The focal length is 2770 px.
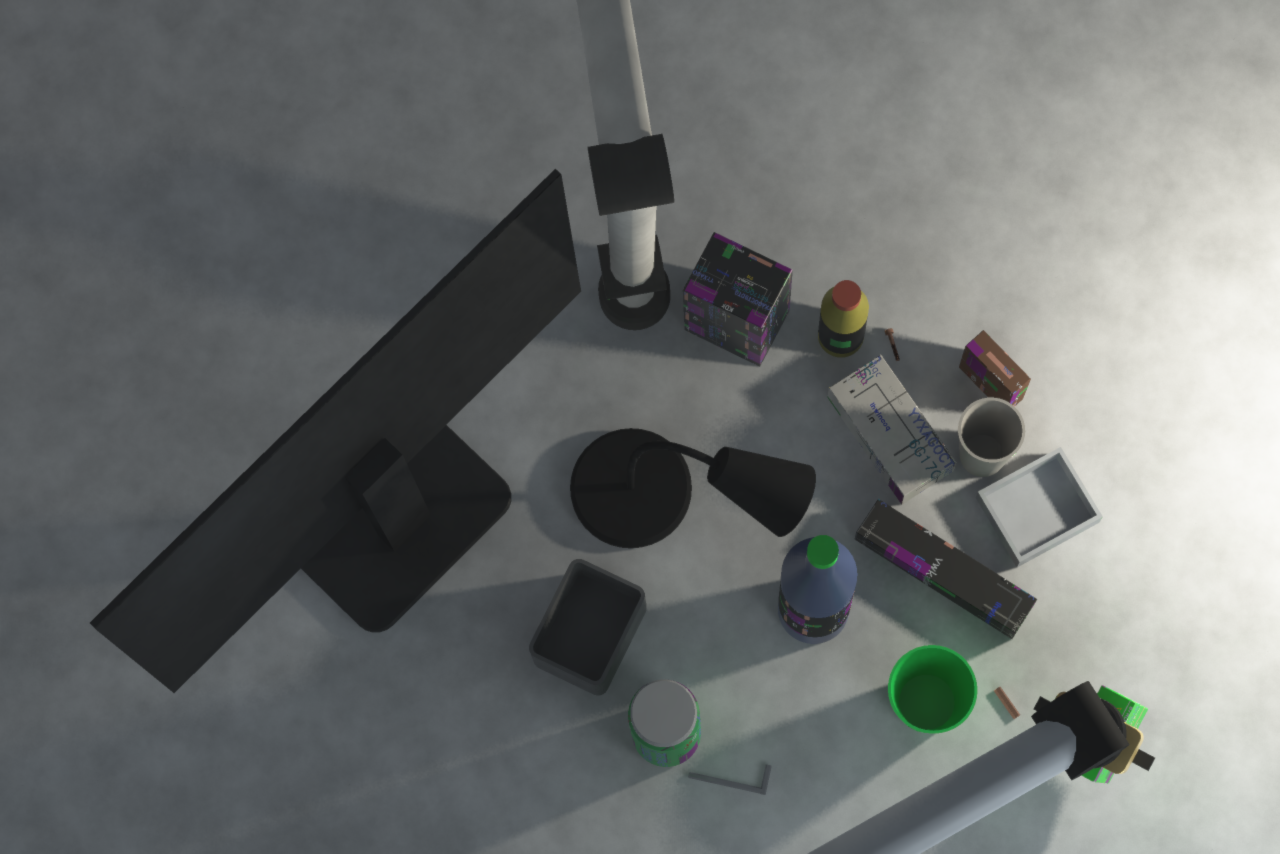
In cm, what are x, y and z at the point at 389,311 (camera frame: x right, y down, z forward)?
(-27.5, -12.7, 304.3)

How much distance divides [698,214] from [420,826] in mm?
734

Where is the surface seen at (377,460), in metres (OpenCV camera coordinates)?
(-0.257, 0.033, 2.712)

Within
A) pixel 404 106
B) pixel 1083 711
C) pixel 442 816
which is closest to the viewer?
pixel 1083 711

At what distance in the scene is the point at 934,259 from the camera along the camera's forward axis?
9.972 feet

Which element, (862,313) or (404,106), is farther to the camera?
(404,106)

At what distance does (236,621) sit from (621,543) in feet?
1.399

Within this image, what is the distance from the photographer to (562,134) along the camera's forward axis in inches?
121.62

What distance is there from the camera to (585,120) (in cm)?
309.2

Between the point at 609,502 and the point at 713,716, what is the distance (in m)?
0.254

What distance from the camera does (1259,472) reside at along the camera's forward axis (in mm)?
2969

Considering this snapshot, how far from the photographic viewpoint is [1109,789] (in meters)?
2.889

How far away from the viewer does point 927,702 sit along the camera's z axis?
291.4cm

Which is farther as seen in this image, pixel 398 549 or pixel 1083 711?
pixel 398 549

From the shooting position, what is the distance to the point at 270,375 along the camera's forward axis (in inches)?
119.26

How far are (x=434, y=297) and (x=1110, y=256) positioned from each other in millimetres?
873

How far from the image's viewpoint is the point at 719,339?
299.2 cm
